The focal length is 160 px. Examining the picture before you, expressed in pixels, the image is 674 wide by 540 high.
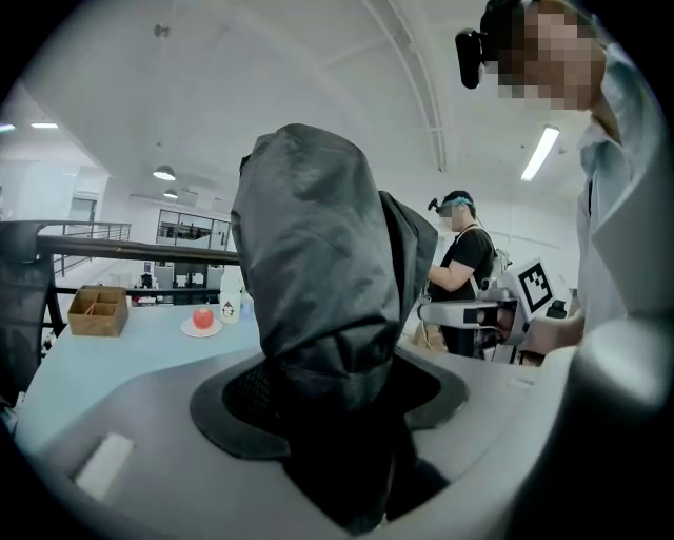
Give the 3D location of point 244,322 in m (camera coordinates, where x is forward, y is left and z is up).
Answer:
(0.620, 0.380, -0.246)

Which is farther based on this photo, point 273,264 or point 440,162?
point 440,162

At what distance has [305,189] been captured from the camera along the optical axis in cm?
8.5

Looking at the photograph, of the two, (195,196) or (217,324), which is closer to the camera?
(217,324)

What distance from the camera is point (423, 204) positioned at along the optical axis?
3264 millimetres

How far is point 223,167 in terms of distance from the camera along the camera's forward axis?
390.6cm

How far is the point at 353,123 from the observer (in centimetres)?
244.2

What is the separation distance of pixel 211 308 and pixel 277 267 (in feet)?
2.596

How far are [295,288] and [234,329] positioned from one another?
2.102ft

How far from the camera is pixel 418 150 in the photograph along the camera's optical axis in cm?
270.3

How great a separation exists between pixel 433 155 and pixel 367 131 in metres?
1.419

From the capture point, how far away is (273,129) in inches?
105.88

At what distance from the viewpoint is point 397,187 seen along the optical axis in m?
3.559

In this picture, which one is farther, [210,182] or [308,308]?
[210,182]

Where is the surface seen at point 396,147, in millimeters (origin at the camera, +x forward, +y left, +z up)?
(2828, -1377, 2553)

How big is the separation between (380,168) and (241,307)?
4.455 metres

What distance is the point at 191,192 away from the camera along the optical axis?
3982 mm

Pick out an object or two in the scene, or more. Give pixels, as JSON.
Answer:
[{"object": "umbrella", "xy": [316, 263]}]
